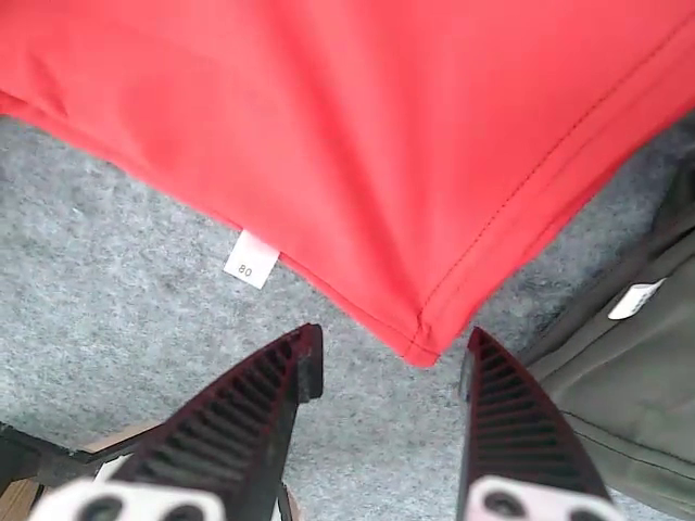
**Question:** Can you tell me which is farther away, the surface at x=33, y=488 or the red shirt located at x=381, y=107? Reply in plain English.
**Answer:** Depth comparison of the surface at x=33, y=488 and the red shirt located at x=381, y=107: the farther is the surface at x=33, y=488.

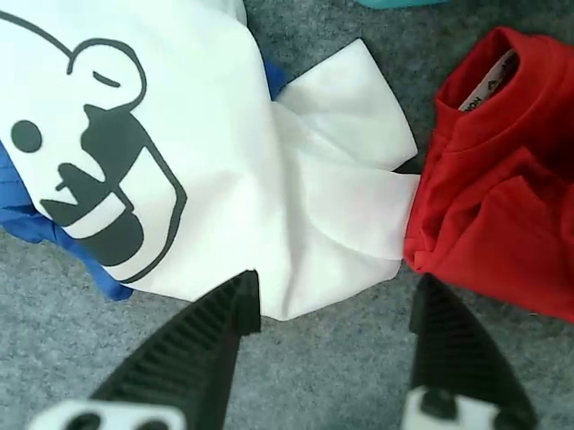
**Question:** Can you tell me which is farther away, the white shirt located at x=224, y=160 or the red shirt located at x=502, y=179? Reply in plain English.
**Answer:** Depth comparison of the white shirt located at x=224, y=160 and the red shirt located at x=502, y=179: the farther is the red shirt.

